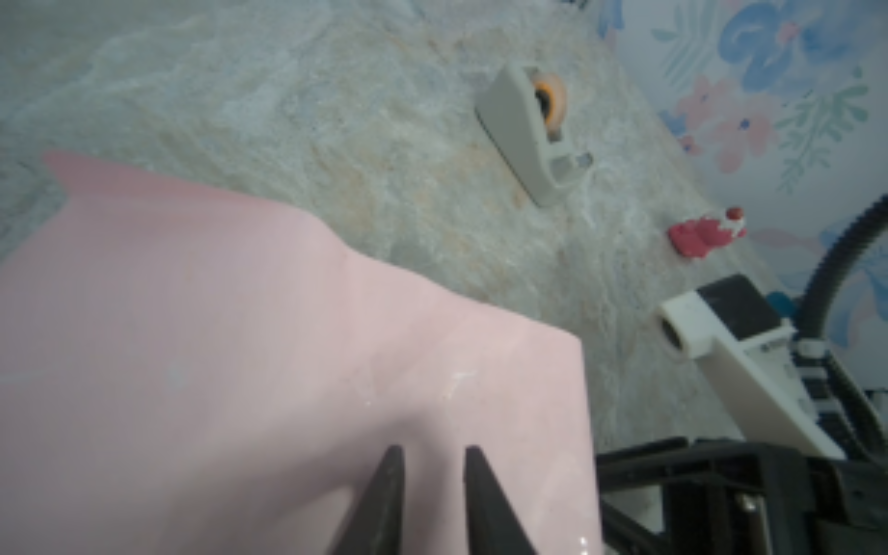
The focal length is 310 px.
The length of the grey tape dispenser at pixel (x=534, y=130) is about 12 centimetres.
